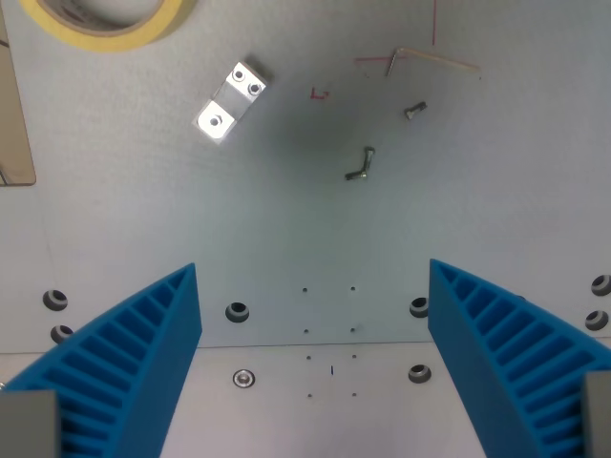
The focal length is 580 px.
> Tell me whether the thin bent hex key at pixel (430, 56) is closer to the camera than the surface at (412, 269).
Yes
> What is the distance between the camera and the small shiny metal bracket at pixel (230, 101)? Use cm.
Roughly 28 cm
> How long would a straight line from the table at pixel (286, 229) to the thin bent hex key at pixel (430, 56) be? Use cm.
Roughly 12 cm
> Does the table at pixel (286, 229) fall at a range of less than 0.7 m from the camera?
Yes
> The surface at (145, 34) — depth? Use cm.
Roughly 25 cm
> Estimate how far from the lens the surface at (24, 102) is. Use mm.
Roughly 289 mm
